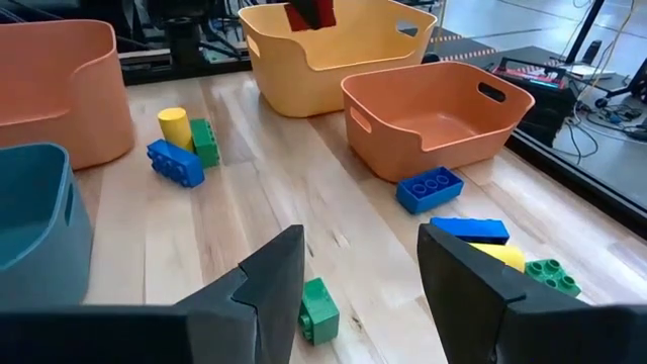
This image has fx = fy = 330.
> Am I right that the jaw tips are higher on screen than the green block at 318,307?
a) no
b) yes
b
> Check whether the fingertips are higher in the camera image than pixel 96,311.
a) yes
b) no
a
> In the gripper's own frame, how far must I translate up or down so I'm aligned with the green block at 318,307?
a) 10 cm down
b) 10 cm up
a
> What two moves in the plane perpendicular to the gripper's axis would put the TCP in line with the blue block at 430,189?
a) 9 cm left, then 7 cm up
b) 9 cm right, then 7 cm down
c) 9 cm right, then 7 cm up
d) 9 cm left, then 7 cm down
b
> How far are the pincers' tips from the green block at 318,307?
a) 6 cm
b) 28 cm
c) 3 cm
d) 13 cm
d
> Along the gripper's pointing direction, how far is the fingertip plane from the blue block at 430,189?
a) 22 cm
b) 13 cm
a
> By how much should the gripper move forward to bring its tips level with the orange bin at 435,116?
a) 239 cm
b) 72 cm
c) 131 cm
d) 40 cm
d
